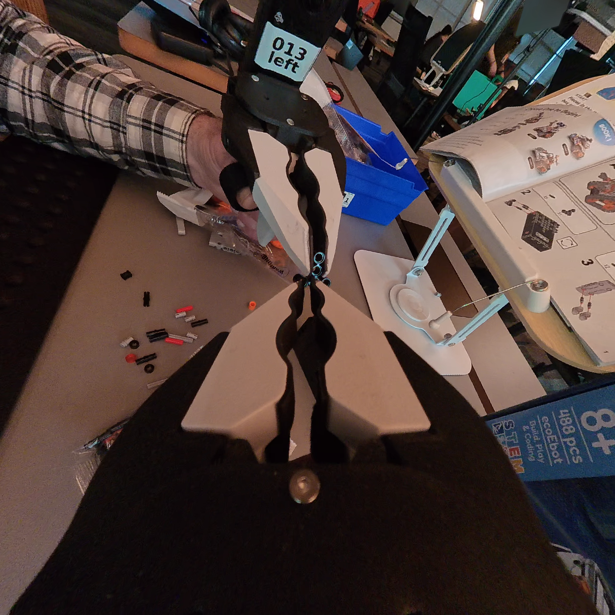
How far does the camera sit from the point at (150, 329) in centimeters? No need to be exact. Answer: 25
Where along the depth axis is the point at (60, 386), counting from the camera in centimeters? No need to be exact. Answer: 20
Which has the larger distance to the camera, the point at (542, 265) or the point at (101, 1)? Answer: point at (101, 1)
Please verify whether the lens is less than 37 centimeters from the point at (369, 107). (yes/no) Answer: No
